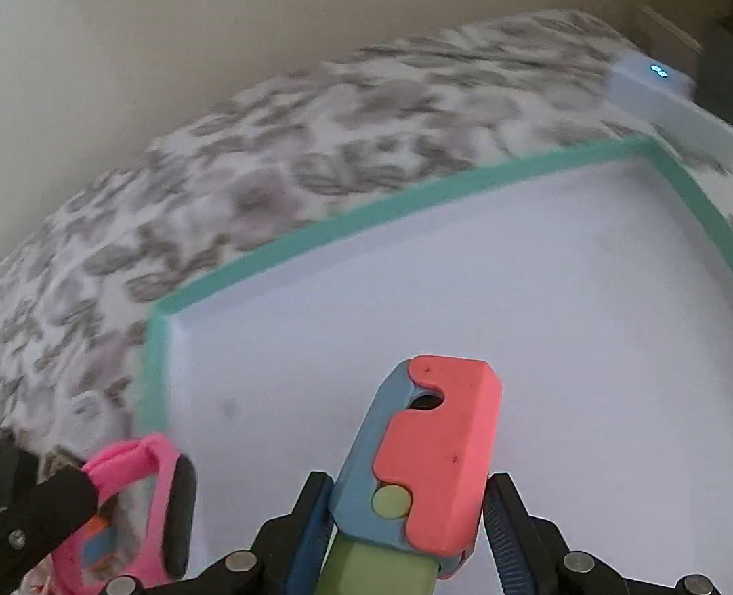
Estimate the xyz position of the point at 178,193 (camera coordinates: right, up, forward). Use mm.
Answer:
(-159, 93, 323)

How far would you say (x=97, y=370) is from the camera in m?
0.254

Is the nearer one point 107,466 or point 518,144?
point 107,466

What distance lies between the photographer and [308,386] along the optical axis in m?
0.189

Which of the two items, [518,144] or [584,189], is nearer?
[584,189]

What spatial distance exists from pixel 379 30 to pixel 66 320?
16.29 inches

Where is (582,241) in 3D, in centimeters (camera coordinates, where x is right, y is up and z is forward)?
(10.5, 3.1, 18.6)

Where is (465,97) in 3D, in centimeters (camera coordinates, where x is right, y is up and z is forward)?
(6.7, 14.8, 27.4)

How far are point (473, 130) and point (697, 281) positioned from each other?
0.528ft

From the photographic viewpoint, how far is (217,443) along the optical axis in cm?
19.0

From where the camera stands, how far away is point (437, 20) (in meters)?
0.379

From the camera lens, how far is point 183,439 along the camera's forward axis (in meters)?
0.195

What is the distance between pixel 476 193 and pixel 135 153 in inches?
15.99

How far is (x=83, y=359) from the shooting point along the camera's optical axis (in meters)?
0.266

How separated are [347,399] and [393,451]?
0.075m

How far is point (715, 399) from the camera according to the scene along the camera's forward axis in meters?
0.128

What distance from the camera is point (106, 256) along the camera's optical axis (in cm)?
29.8

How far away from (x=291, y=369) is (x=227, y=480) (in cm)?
6.3

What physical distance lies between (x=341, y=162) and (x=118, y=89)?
346 mm

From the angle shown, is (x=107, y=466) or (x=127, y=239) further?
(x=127, y=239)

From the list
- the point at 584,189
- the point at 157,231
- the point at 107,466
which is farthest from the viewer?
the point at 157,231

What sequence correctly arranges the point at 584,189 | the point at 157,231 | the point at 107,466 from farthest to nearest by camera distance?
the point at 157,231 → the point at 584,189 → the point at 107,466

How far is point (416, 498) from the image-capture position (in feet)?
0.312
